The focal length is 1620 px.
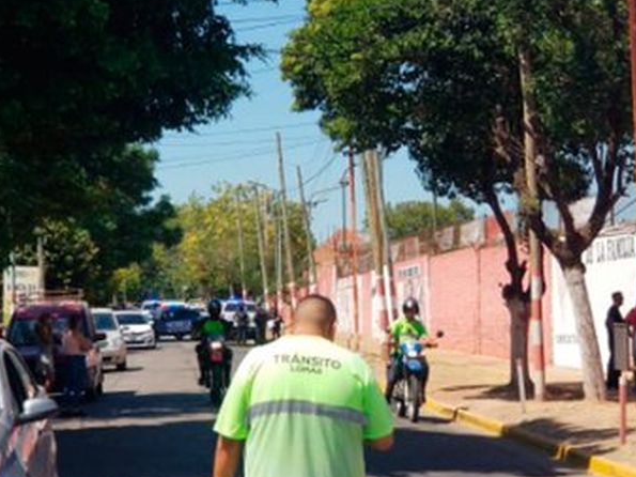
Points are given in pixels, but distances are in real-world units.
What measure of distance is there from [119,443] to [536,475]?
5.86 m

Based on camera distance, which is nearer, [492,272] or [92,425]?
[92,425]

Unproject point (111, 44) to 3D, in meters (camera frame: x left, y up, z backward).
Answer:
(2.04, 1.92, -16.19)

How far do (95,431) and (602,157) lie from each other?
856 cm

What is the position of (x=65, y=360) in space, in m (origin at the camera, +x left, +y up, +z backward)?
(4.10, -1.99, -26.63)

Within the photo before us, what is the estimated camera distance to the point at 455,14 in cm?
2420

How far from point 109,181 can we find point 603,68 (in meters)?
29.2

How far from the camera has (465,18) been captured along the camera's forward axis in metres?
24.4

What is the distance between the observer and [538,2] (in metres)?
22.1

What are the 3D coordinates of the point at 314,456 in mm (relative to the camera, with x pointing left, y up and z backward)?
(12, -812, -6065)

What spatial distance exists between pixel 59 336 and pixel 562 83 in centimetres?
1049

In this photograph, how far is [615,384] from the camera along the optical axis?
28.9 metres

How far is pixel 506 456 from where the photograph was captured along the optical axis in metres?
18.8

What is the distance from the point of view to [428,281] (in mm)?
53172

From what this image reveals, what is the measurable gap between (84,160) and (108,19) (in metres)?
7.76

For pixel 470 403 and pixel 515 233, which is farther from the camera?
pixel 515 233

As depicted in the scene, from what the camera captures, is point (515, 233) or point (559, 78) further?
point (515, 233)

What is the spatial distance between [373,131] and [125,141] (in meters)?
7.27

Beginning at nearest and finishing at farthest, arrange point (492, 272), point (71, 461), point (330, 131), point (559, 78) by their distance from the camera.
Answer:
1. point (71, 461)
2. point (559, 78)
3. point (330, 131)
4. point (492, 272)

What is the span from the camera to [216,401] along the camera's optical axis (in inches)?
1033

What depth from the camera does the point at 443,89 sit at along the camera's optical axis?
83.8ft

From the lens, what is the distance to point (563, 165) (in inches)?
1058

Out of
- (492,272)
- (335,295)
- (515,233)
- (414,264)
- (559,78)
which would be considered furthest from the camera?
(335,295)
